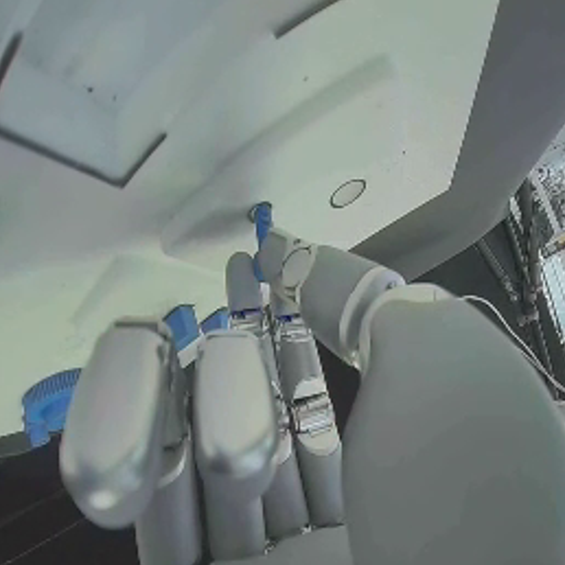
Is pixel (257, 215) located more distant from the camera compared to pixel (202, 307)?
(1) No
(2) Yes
1
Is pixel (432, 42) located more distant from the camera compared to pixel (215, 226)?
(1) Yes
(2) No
2
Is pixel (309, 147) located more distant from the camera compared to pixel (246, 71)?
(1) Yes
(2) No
1
